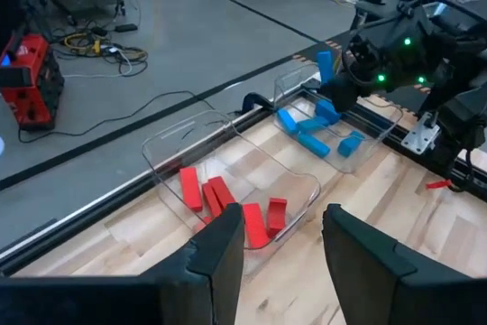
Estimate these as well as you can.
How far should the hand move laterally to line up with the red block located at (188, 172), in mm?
Probably 139 mm left.
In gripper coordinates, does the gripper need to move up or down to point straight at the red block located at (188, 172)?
Move down.
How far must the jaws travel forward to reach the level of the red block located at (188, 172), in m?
0.40 m or so.
